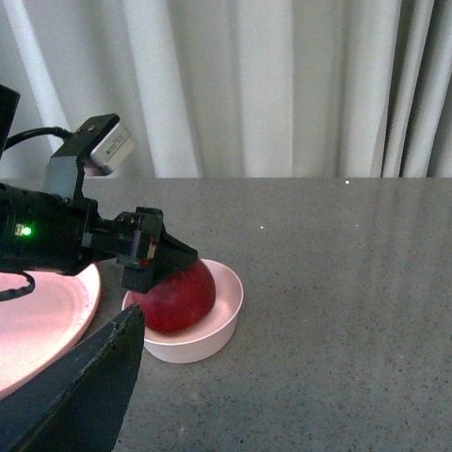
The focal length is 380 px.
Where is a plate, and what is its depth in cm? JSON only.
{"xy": [16, 336], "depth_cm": 38.1}
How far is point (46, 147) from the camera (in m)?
0.719
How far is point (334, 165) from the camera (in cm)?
71.1
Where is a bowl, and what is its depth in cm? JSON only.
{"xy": [196, 343], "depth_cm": 34.1}
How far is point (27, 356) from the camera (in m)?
0.359
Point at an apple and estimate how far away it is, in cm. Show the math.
Location: (184, 298)
Opposite edges: (167, 278), (191, 325)
Size in pixels = √((191 - 167)² + (325 - 278)²) = 53 px
Actual size ≈ 5.2 cm
Distance = focal length · actual size / size in pixels = 380 · 5.2 / 53 = 37.3 cm
